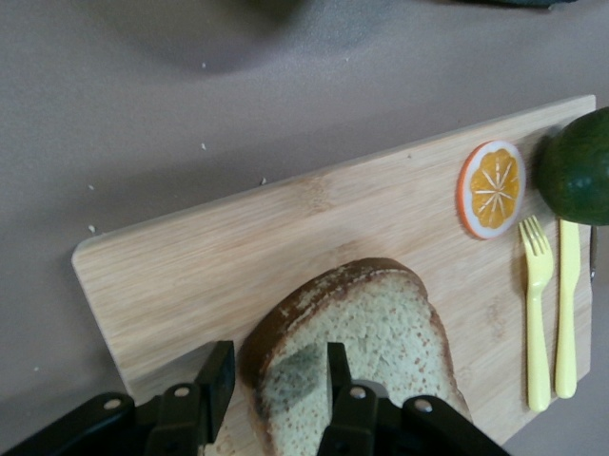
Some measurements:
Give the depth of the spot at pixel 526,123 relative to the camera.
The spot at pixel 526,123 sits about 23 cm away.

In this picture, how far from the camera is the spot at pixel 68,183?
About 14 cm from the camera.

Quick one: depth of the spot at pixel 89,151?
About 14 cm from the camera.

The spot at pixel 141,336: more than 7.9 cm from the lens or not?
yes

